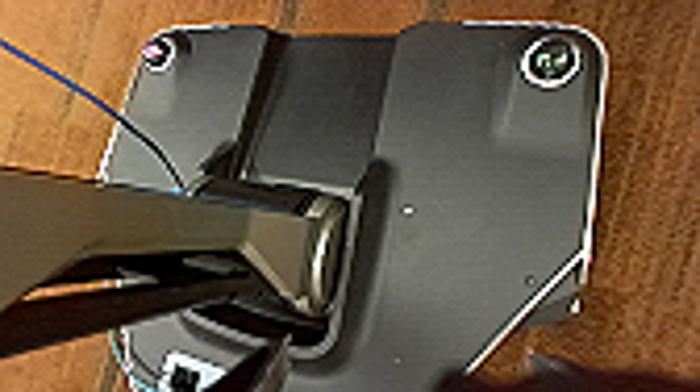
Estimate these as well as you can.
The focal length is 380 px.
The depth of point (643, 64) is 23.7 inches.
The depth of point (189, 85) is 21.3 inches.
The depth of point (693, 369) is 21.6 inches.
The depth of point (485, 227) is 14.9 inches.
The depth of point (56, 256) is 5.8 inches.
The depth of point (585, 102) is 15.0 inches.
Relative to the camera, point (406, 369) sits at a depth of 14.6 inches.
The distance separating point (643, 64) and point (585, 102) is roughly 13.5 inches.
